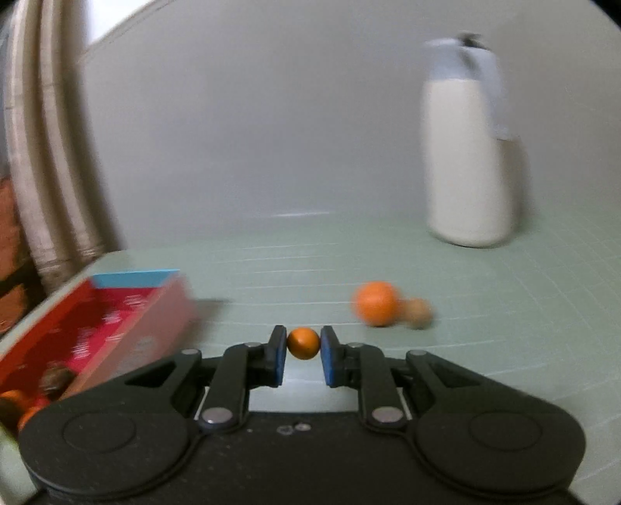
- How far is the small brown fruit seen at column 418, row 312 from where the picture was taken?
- approx. 22.2 cm
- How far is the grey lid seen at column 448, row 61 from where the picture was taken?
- approx. 24.9 cm
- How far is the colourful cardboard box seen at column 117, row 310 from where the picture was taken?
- approx. 33.8 cm
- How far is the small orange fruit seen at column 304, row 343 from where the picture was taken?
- approx. 12.9 cm
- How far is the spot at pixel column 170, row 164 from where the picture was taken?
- approx. 53.8 cm
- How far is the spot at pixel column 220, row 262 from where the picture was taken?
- approx. 44.0 cm
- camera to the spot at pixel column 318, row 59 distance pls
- approx. 38.7 cm
